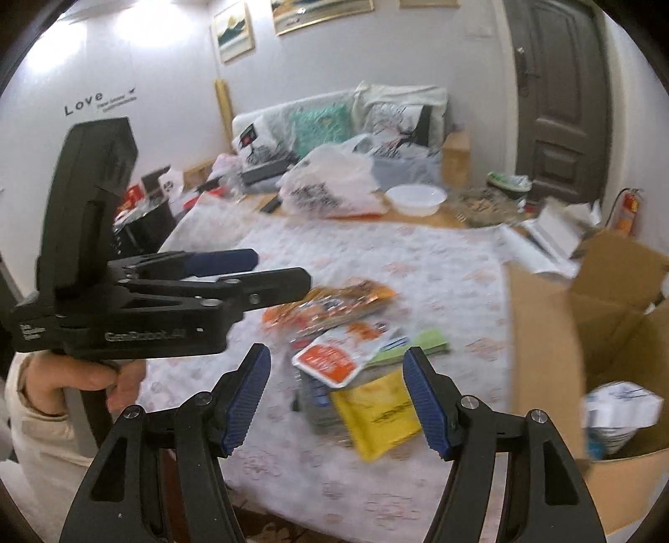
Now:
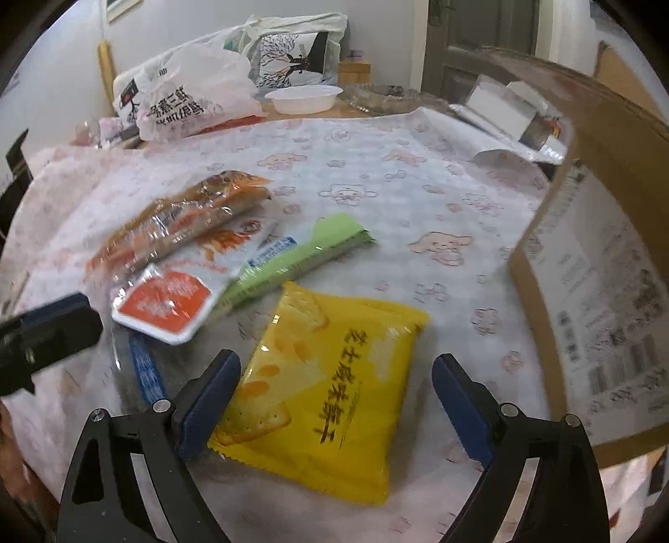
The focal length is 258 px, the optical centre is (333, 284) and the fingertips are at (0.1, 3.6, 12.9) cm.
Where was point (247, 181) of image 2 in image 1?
[380, 291]
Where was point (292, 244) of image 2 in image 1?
[406, 343]
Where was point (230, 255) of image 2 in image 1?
[369, 345]
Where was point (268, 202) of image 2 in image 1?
[391, 305]
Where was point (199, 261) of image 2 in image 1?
[350, 344]
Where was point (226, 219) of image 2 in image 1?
[365, 314]
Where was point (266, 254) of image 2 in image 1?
[390, 345]
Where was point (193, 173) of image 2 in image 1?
[338, 266]
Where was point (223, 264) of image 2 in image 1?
[364, 350]
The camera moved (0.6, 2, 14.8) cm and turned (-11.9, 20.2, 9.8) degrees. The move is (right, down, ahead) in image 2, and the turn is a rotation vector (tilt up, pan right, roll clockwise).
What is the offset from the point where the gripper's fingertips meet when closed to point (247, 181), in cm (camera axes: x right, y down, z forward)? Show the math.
Same point in image 1: (380, 291)
Lens distortion: too large to triangulate
Depth ≈ 18.9 cm
Right of the camera ≈ -7.0 cm
Down from the camera ≈ -8.3 cm
From the fingertips = (right, down, depth) − fingertips = (-7.0, -8.3, 18.9) − (0.1, 3.6, 12.9) = (-7.1, -11.9, 6.0) cm
Is that point where the fingertips would close? no
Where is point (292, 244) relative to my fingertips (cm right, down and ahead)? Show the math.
Same point in image 1: (406, 343)
Lens distortion: too large to triangulate
Depth ≈ 15.6 cm
Right of the camera = (x − centre x) × depth ÷ focal length = (292 − 333) × 15.6 ÷ 258 = -2.5 cm
Down from the camera = (y − centre y) × depth ÷ focal length = (244 − 284) × 15.6 ÷ 258 = -2.4 cm
From the fingertips = (right, down, depth) − fingertips = (-2.5, -2.4, 15.6) − (0.1, 3.6, 12.9) = (-2.6, -6.0, 2.7) cm
Is that point where the fingertips would close? no
